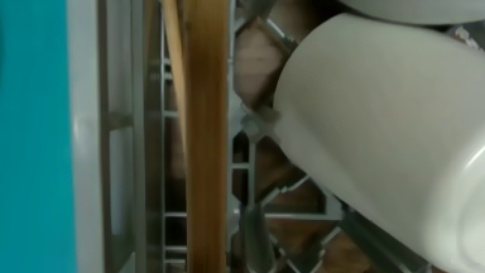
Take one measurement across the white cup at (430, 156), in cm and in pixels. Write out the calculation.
Physical span ≈ 6.0 cm
Edge pixels: (395, 236), (478, 50)
Span in pixels = sqrt((478 - 395)^2 + (236 - 50)^2) = 204 px
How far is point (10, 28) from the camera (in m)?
0.22
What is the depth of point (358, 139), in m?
0.12
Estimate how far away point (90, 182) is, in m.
0.13
